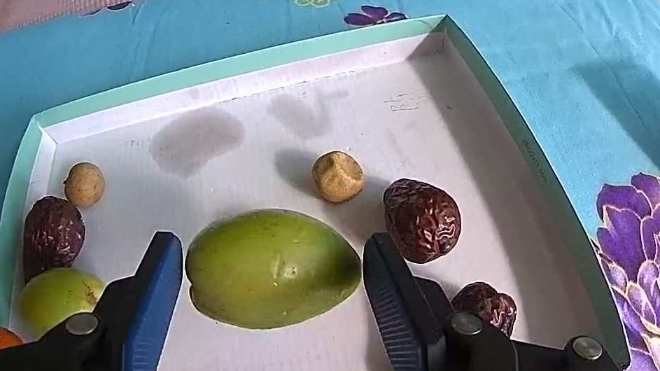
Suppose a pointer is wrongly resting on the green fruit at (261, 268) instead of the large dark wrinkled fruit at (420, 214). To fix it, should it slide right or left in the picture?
right
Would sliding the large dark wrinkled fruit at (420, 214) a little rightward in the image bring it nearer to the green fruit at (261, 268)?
no
